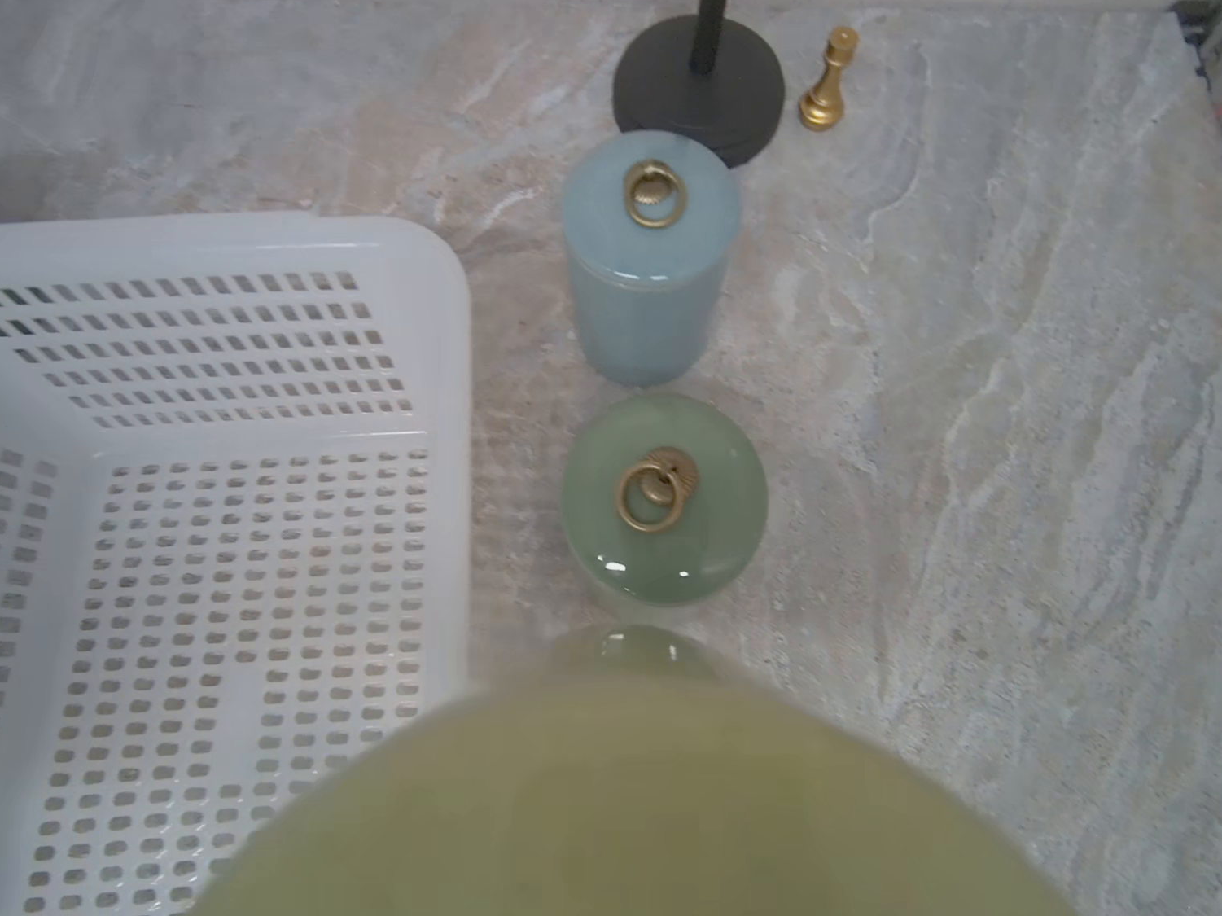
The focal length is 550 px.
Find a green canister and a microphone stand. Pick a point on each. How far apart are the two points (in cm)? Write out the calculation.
Green canister: pixel (670, 572), depth ≈ 19.8 cm
Microphone stand: pixel (747, 93), depth ≈ 36.0 cm
Offset in the image plane ≈ 28.5 cm
Depth offset = 36.0 - 19.8 = 16.2 cm
Total distance = sqrt(offset in the image plane^2 + depth offset^2) = sqrt(28.5^2 + 16.2^2) = 32.8 cm
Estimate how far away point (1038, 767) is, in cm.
26.3
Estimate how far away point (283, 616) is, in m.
0.284
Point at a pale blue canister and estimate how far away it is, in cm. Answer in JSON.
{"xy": [646, 318], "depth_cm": 25.7}
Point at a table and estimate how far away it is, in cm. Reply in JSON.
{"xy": [1050, 419], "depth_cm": 31.2}
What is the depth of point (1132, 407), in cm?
31.4
